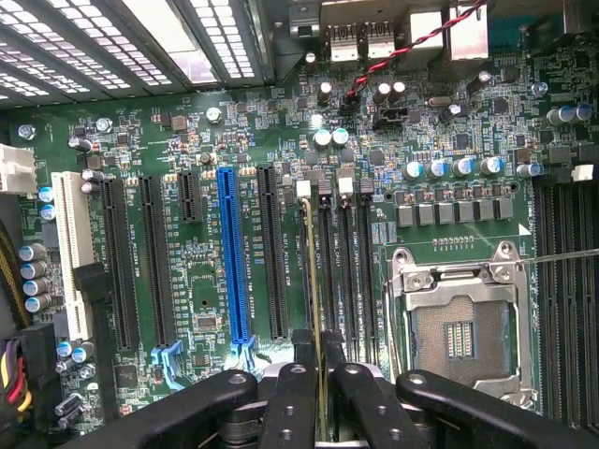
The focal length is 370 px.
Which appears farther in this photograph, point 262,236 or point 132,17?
point 262,236

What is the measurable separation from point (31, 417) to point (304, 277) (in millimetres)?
152

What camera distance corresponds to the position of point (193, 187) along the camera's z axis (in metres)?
0.189

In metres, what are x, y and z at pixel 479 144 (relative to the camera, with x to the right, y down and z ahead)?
(0.096, -0.045, 0.194)

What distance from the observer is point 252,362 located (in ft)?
0.633

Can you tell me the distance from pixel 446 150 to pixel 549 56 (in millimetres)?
73

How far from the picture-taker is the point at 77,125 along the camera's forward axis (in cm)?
19.5

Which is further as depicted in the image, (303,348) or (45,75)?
(45,75)

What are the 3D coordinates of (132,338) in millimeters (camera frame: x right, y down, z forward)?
(-88, 58, 195)

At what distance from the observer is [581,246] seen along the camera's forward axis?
0.629 feet

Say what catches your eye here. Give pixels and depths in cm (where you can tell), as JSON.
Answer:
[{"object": "CPU socket", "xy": [459, 328], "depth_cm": 19.6}, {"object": "ram", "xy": [313, 271]}]

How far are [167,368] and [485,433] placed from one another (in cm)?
15.3

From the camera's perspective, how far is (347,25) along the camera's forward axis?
17.5 cm

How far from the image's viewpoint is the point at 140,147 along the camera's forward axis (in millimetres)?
196

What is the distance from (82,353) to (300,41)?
197mm

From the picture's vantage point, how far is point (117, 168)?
0.645 feet

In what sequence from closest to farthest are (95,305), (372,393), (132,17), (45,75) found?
(372,393) → (132,17) → (45,75) → (95,305)

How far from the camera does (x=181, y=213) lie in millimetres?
196
